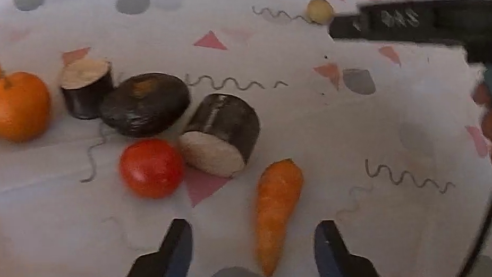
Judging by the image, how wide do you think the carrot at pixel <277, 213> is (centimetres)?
1.7 cm
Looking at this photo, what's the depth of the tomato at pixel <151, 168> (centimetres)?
14.0 cm
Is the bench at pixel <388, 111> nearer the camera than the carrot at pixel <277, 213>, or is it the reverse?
the carrot
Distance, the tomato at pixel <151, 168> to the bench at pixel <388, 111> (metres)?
0.175 m
